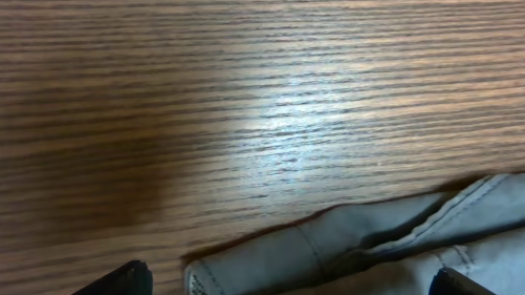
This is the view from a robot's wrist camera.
| the cloth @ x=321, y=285 along-axis offset from the jaw tips | 2 cm |
| the cloth horizontal side vs hand | Right |
| TCP vertical move in camera frame for the cloth | Down |
